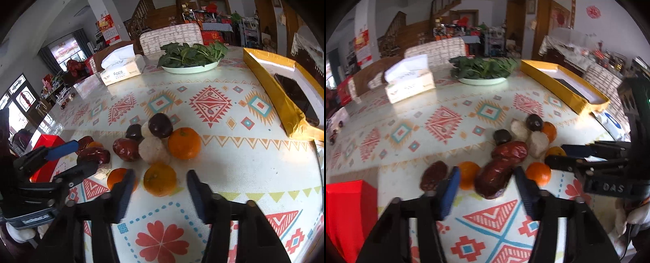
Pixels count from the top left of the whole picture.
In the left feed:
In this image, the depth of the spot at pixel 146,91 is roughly 0.27 metres.
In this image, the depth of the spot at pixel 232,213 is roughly 0.06 metres.
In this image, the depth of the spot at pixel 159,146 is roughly 0.13 metres.
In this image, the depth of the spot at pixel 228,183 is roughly 0.11 metres.
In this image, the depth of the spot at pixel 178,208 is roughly 0.11 metres.
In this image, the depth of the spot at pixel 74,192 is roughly 0.16 metres.
